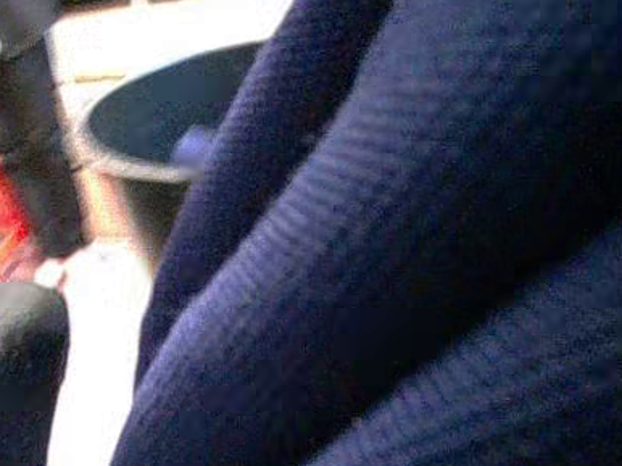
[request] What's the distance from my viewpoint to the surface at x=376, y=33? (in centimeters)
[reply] 6.2
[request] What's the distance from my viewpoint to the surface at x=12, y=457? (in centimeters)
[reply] 6.5
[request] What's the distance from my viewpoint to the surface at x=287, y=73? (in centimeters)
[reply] 6.6
